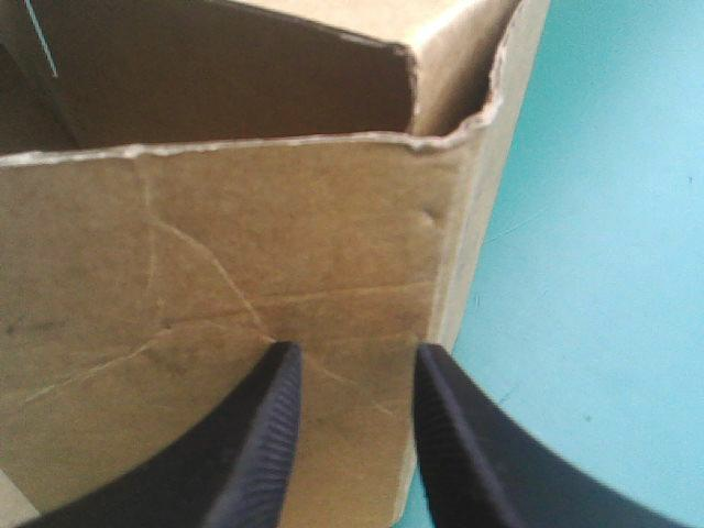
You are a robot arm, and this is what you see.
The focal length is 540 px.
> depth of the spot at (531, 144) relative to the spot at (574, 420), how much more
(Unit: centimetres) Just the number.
10.6
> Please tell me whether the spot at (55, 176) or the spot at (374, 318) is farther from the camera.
spot at (374, 318)
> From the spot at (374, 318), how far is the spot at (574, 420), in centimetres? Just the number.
17.1
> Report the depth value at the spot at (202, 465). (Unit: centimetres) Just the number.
7.2
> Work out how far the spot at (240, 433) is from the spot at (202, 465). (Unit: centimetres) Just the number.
0.9
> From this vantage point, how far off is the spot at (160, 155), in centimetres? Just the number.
8.7
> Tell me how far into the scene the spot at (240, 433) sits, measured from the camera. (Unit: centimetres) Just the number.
8.1
